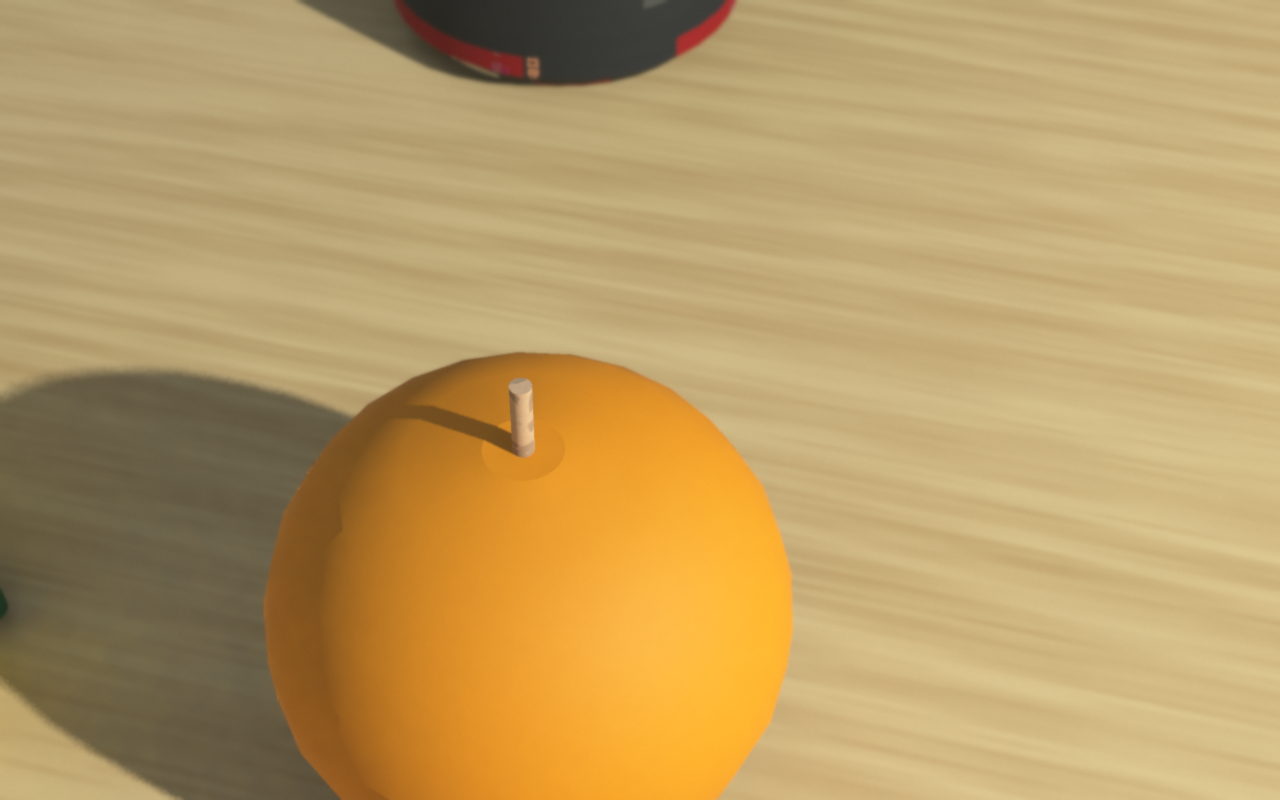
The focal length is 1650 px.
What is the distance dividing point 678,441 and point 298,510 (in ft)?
0.15

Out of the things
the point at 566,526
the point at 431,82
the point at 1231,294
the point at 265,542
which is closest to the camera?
the point at 566,526

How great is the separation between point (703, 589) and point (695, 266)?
12.1cm

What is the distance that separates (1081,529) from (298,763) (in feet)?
0.40

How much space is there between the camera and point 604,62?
1.050ft

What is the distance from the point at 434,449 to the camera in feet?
0.61

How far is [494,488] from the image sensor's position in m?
0.18

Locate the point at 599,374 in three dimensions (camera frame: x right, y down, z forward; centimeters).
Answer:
(-0.5, -0.3, 19.8)

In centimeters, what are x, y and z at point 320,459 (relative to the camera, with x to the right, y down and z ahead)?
(-3.8, 0.7, 19.7)

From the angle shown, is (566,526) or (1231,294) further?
(1231,294)

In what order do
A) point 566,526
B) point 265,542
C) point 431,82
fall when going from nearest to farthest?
point 566,526
point 265,542
point 431,82

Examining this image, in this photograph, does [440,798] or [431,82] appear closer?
[440,798]

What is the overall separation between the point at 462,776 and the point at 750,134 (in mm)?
175

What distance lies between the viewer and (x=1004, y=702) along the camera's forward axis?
9.16 inches

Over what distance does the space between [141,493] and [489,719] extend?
0.340 ft

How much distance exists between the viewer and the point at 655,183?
12.20 inches

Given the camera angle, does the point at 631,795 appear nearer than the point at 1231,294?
Yes

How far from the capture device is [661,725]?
0.588 ft

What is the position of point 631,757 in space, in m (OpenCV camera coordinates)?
(-0.001, 0.039, 0.179)

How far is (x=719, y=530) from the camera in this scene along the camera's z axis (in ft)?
0.61

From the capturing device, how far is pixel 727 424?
0.880 feet

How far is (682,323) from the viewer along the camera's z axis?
28.4cm
